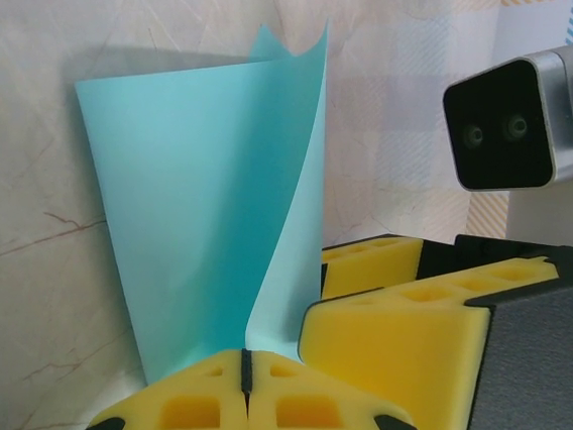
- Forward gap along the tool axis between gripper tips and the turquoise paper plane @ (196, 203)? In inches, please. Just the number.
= 0.7
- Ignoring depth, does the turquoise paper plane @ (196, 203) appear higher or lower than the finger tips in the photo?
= higher
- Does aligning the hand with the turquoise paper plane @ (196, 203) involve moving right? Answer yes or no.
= no
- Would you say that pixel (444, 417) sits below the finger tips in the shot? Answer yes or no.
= yes
